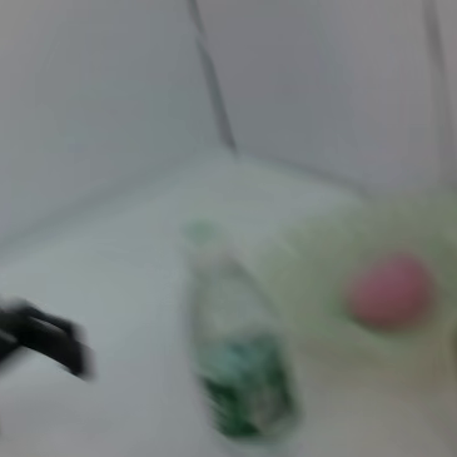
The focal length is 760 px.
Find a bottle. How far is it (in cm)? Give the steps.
Position in the image: (239, 357)
Edge pixels: (193, 348), (279, 330)
Size in pixels = sqrt((279 - 193)^2 + (348 - 330)^2) = 88 px
Real size: about 5.4 cm
Distance = focal length * real size / size in pixels = 760 * 5.4 / 88 = 46.6 cm
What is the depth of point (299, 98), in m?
0.85
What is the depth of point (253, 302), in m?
0.47
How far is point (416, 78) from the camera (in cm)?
67.7
